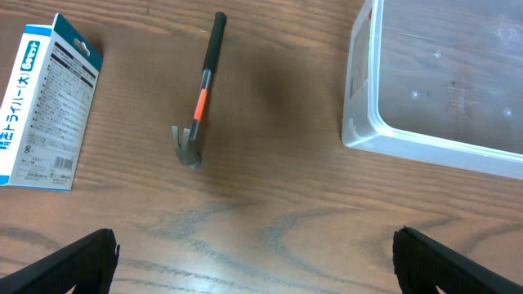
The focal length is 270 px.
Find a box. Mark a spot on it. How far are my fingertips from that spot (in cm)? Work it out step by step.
Where the fingertips would meet: at (260, 241), depth: about 9.5 cm
Box: at (51, 86), depth: about 22.5 cm
Forward = object depth - fingertip depth = 22.5 - 9.5 = 13.0 cm
Right of the fingertips: about -18.0 cm
Down from the fingertips: about -8.6 cm
Straight-line distance = sqrt(forward^2 + right^2 + down^2) = sqrt(13.0^2 + (-18.0)^2 + (-8.6)^2) = 23.8 cm
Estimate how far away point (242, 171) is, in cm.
28.3
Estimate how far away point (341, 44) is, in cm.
32.5
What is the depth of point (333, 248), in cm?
27.3
